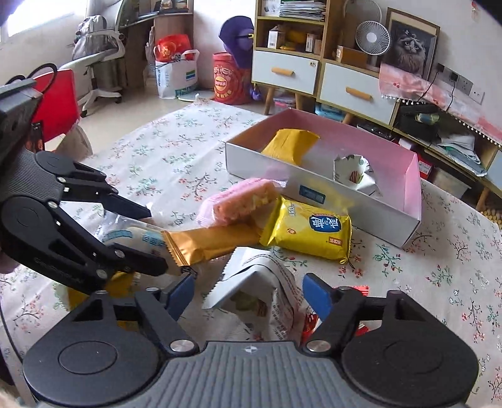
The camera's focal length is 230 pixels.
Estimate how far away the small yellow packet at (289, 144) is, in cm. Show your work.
Actual span ≈ 4.8 cm
Edge pixels: (275, 134), (304, 154)
Span in the image = sqrt((304 - 275)^2 + (154 - 134)^2) = 35 px
Distance from the camera = focal length * actual span / span in the image = 230 * 4.8 / 35 = 31.5 cm
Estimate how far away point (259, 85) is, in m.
1.194
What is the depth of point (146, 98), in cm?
157.4
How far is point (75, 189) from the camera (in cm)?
15.4
